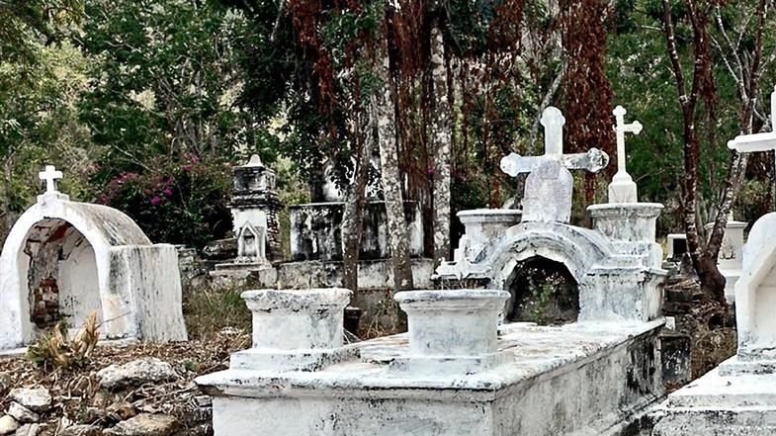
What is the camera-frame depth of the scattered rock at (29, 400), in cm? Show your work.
Edge pixels: (13, 398), (52, 398)
Physical span across the line of sight ≈ 24.4 cm
Span in pixels = 52 - 13 = 39 px
Focal length ≈ 1060 px
Depth = focal length × physical span / span in pixels = 1060 × 24.4 / 39 = 663.2 cm
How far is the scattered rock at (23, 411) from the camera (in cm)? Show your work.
Edge pixels: (9, 404), (37, 420)
Physical span across the line of sight ≈ 20.0 cm
Span in pixels = √((37 - 9)² + (420 - 404)²) = 32 px
Depth = focal length × physical span / span in pixels = 1060 × 20.0 / 32 = 662.5 cm
